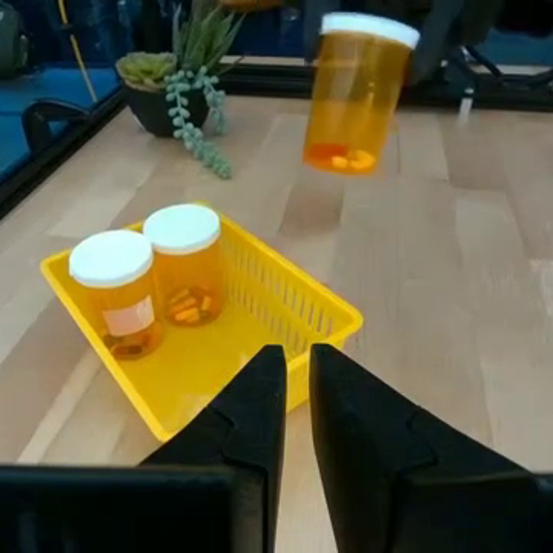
Query: Sweeping the gripper from the image's right edge toward its left edge, which object does it meet first, the white cap at pixel column 112, row 255 or the orange pill bottle at pixel column 367, row 45?
Result: the orange pill bottle
Query: If a strip of tape covers one side edge of the picture far enough to hide the white cap at pixel column 112, row 255 but not the orange pill bottle at pixel column 367, row 45, which edge is it on: right or left?
Result: left
Query: Reading the photo row by row from the bottom, which of the white cap at pixel column 112, row 255 or the orange pill bottle at pixel column 367, row 45 would you reach first?
Result: the white cap
Query: If the photo is revealed on screen with an upward wipe, which of the white cap at pixel column 112, row 255 or the orange pill bottle at pixel column 367, row 45 shows up first?
Result: the white cap
